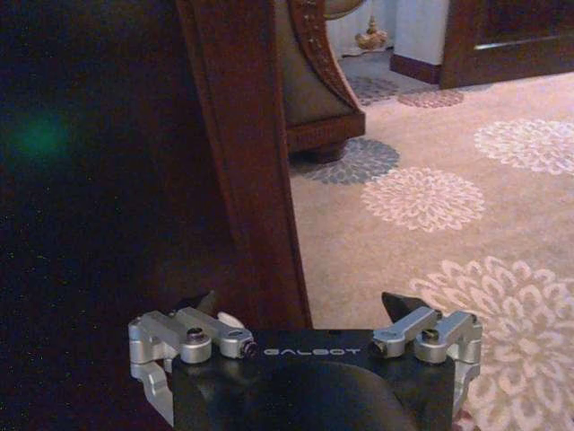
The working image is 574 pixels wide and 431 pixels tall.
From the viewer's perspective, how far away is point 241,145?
12.19 inches

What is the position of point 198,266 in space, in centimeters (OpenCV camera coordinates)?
(-8.7, 4.9, 35.8)

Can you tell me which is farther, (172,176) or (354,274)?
(354,274)

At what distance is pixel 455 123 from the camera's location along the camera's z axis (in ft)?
4.676

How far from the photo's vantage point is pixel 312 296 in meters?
0.757

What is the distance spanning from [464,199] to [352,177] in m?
0.339

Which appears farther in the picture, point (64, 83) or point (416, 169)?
point (416, 169)

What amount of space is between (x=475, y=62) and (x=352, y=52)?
1.017m

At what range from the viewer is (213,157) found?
0.309m

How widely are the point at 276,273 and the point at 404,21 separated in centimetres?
205.6

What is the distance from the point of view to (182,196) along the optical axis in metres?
0.317

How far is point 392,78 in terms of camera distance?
2.048 m

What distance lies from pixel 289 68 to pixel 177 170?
0.811m

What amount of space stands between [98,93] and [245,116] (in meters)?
0.111

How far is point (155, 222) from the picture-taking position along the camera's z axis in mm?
320

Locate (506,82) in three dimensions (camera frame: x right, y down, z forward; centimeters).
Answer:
(113.5, -69.7, 177.0)

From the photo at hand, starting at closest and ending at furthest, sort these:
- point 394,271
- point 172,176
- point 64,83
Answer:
point 64,83 → point 172,176 → point 394,271

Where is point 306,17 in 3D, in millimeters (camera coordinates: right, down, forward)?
(60, -539, 932)

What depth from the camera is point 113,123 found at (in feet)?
0.871

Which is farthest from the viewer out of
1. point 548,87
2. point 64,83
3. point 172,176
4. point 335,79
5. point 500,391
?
point 548,87

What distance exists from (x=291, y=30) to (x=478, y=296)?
2.644ft

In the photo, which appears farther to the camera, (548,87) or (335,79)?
(548,87)

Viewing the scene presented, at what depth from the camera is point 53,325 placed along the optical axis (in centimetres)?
33.6
